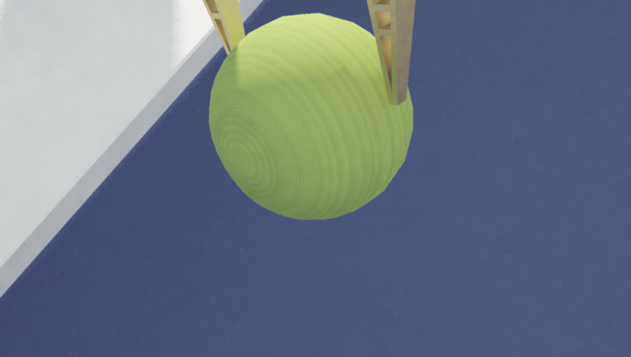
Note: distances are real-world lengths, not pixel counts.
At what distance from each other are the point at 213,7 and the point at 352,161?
0.330 feet

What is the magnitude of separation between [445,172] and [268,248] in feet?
1.062

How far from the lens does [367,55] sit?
27.2cm

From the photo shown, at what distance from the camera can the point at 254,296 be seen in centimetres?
117.3

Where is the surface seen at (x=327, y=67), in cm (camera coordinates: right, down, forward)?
(0.4, -4.0, 26.3)

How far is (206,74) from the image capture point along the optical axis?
4.452 feet

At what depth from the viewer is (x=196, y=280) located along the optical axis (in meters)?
1.189

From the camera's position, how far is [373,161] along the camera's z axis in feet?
0.893

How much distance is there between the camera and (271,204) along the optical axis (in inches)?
11.33

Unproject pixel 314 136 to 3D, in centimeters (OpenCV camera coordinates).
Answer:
(0.0, -1.5, 26.1)

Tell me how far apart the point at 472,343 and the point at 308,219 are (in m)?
0.893

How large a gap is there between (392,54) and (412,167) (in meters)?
1.009

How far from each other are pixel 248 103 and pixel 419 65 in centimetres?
110.7

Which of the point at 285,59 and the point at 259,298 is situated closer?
the point at 285,59

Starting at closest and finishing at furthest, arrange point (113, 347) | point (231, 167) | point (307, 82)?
point (307, 82), point (231, 167), point (113, 347)

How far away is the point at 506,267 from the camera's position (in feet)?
3.838

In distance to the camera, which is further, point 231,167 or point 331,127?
point 231,167

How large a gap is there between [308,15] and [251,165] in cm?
6.2

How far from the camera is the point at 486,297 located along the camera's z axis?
1151mm

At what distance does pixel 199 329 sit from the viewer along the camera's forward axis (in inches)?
45.46

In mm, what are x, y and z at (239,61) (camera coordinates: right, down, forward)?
(-28, -44, 275)

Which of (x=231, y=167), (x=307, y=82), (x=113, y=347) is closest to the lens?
(x=307, y=82)
